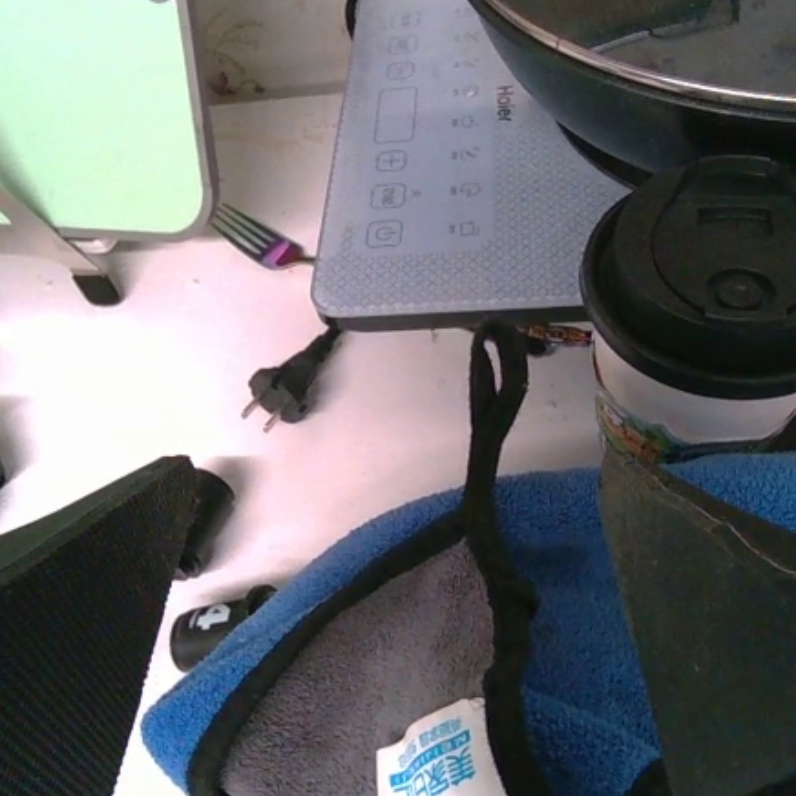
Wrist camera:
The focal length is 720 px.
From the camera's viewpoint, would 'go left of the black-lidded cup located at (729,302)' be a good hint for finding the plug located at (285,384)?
yes
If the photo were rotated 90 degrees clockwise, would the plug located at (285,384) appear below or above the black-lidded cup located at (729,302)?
above
